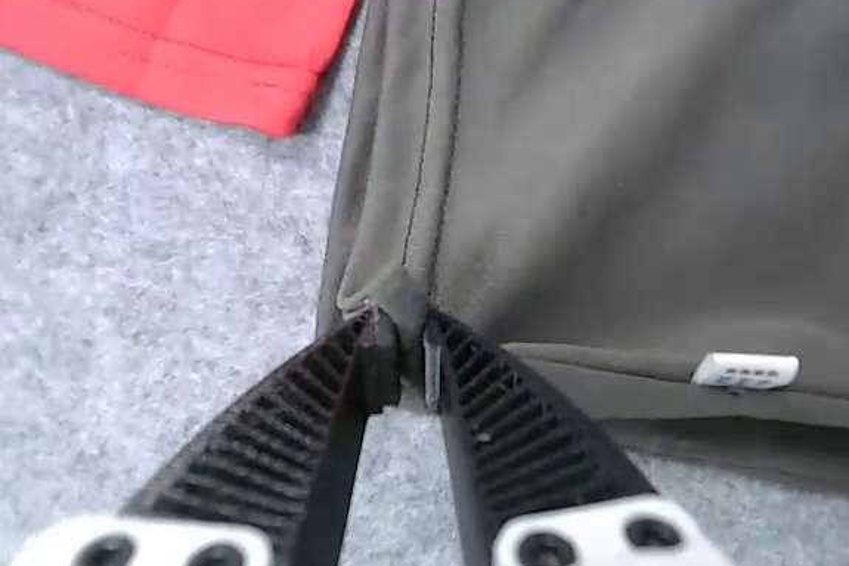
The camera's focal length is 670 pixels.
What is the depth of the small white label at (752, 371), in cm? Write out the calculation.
Real span ~ 2.2 cm
Edges: (696, 369), (798, 373)
Span in the image = sqrt((798 - 696)**2 + (373 - 369)**2) = 102 px
Depth = focal length * real span / span in the image = 670 * 2.2 / 102 = 14.5 cm
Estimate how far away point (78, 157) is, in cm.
17.7
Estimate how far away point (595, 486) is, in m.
0.082
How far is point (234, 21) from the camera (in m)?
0.170
